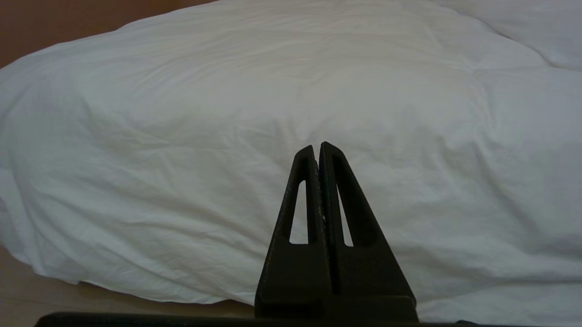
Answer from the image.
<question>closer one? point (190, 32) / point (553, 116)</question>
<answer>point (553, 116)</answer>
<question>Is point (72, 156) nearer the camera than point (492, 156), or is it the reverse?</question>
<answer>point (492, 156)</answer>
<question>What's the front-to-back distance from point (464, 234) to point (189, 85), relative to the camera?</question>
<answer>9.6 centimetres</answer>
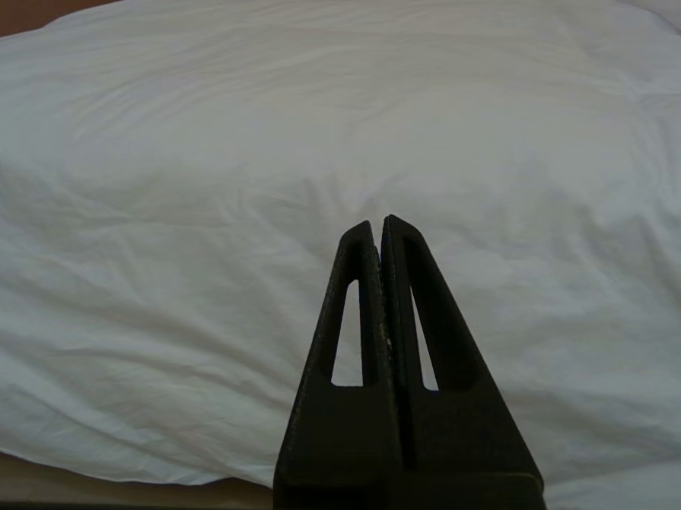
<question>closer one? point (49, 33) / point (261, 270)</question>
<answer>point (261, 270)</answer>
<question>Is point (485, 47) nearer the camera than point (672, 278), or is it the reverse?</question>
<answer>point (672, 278)</answer>
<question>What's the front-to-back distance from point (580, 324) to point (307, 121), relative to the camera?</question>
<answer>7.6 centimetres</answer>
